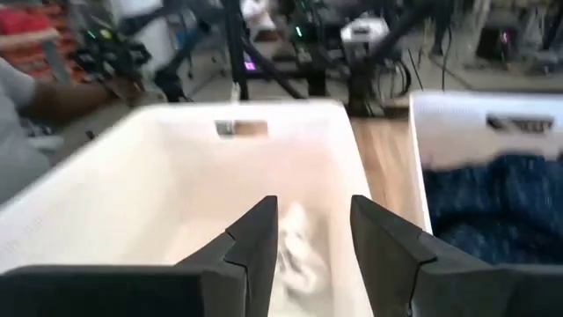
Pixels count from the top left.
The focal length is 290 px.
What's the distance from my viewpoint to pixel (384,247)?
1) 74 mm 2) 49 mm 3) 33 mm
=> 1
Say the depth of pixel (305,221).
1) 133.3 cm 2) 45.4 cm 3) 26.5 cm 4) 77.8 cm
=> 2
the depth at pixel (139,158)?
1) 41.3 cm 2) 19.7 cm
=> 1
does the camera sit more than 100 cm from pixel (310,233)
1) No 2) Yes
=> 1
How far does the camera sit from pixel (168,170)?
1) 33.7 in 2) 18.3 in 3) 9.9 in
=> 2
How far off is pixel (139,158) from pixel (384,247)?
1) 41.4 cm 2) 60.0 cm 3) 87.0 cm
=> 1
